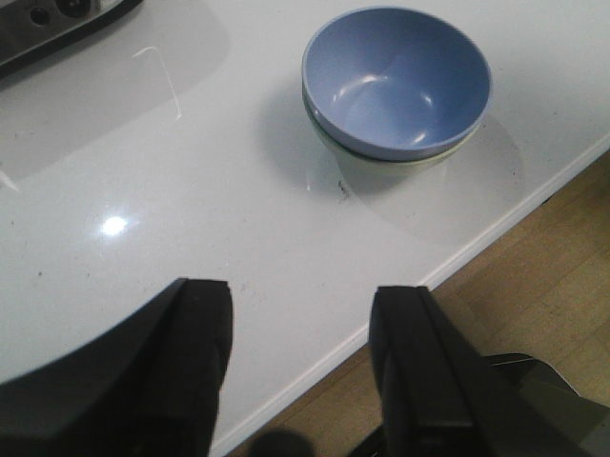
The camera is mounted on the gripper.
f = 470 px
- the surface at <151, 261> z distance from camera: 347 mm.
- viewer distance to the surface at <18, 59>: 403 mm.
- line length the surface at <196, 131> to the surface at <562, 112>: 307 mm.
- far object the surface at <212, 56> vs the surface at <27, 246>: The surface at <212, 56>.
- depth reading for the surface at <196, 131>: 395 mm.
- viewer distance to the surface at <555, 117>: 393 mm.
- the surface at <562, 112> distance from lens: 394 mm.
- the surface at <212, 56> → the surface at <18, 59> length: 163 mm.
